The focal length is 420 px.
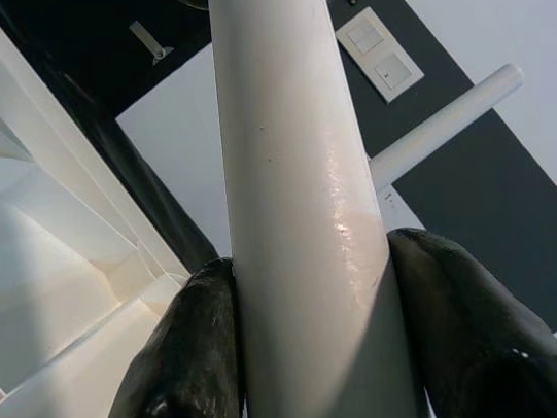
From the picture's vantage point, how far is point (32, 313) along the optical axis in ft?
0.61

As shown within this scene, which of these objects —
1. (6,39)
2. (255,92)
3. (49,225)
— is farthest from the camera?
(6,39)

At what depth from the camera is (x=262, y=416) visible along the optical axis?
0.239 ft

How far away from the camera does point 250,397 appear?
76 mm

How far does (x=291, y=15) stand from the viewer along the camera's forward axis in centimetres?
10.1

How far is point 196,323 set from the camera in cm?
6.7

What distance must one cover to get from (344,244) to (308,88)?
0.04 metres

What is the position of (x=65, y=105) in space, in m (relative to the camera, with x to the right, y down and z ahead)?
(-0.241, -0.117, 0.468)

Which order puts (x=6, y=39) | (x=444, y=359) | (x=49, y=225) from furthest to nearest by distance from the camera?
(x=6, y=39) > (x=49, y=225) > (x=444, y=359)

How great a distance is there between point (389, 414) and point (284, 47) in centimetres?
7.9

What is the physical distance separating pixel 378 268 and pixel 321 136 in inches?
1.19

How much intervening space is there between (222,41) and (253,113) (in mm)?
26

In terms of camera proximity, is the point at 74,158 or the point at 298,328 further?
the point at 74,158

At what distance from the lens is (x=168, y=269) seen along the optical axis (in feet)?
1.04

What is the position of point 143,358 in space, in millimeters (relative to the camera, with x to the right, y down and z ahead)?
(-21, 23, 63)

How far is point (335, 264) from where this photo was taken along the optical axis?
0.08 meters

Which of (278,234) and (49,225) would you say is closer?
(278,234)

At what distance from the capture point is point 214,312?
71 mm

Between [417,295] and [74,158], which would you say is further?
[74,158]

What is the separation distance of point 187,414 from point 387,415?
0.03 metres

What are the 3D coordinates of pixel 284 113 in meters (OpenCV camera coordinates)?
(0.001, -0.021, 0.090)

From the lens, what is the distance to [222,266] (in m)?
0.09
